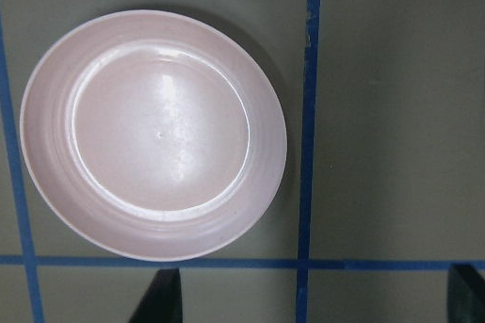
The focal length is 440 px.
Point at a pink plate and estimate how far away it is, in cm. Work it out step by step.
Location: (153, 126)
Edge pixels: (58, 40), (247, 229)
Span in the image = √((247 - 58)² + (229 - 40)²) = 267 px
True span ≈ 20.7 cm
Depth = focal length × true span / span in the image = 440 × 20.7 / 267 = 34.1 cm
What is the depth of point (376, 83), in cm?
34.9
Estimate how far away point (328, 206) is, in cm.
38.5
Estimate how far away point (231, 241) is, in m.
0.369
